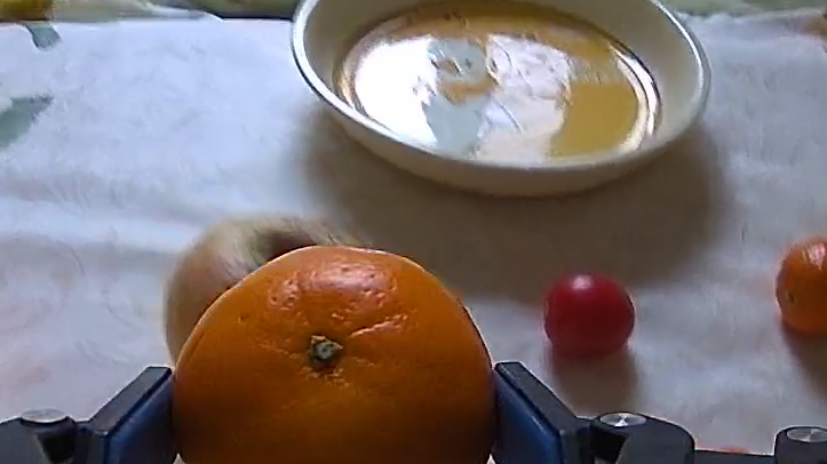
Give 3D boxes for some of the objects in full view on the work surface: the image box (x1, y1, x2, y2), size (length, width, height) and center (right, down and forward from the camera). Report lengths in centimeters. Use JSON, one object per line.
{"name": "red tomato", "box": [543, 274, 635, 359], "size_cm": [3.1, 2.0, 2.4], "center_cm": [6.0, 3.3, 29.2]}

